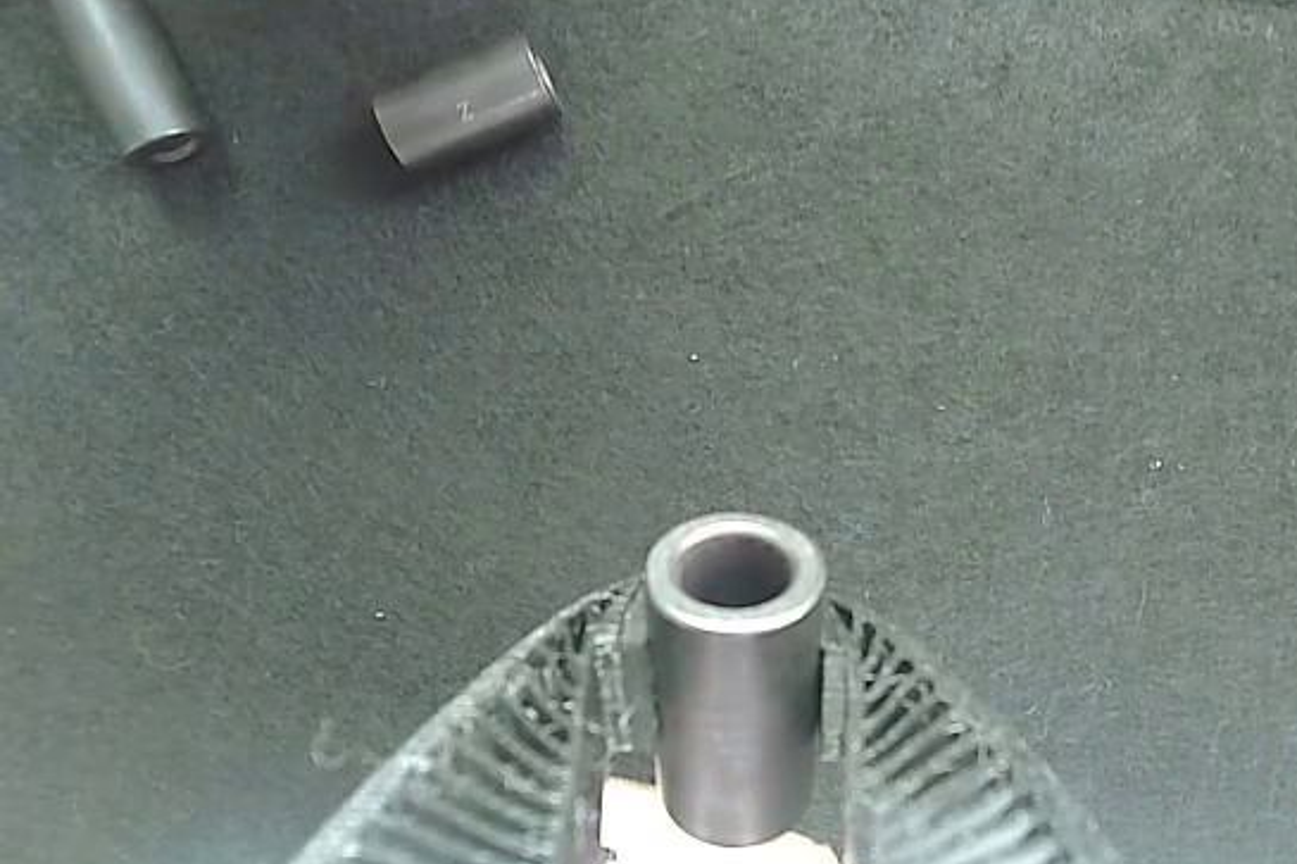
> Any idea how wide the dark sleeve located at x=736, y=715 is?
Something like 0.7 inches.
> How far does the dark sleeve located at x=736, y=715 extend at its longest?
Roughly 1.6 inches.
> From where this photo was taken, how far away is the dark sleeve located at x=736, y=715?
4.6 inches.
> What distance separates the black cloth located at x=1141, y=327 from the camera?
9.7 inches from the camera.
